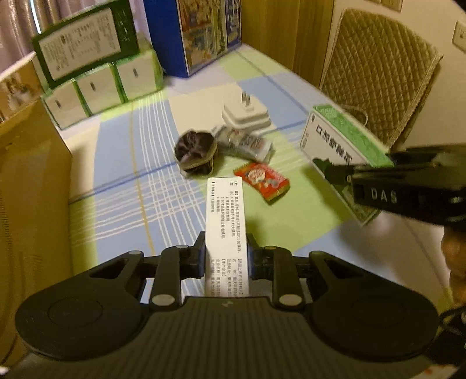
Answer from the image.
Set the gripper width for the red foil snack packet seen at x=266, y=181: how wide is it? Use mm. Roughly 33mm.
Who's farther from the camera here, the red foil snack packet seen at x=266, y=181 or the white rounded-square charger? The white rounded-square charger.
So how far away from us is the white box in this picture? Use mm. Roughly 133mm.
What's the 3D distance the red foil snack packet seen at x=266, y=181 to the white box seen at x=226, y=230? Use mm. Roughly 129mm.
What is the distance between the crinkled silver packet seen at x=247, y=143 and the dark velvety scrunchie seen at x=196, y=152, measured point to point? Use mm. Roughly 72mm.
